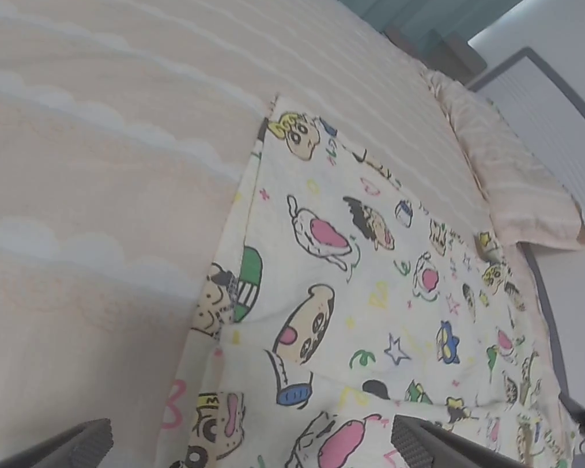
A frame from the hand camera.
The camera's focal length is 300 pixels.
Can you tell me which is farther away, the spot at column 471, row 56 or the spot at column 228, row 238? The spot at column 471, row 56.
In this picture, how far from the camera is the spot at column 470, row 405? 8.7 in, roughly.
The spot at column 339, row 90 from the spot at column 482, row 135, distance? I'd say 24.8 in.
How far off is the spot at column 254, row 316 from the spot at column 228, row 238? Close to 1.6 in.
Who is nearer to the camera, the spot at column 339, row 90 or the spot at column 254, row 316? Closer: the spot at column 254, row 316
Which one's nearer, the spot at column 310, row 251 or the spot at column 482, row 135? The spot at column 310, row 251 is closer to the camera.
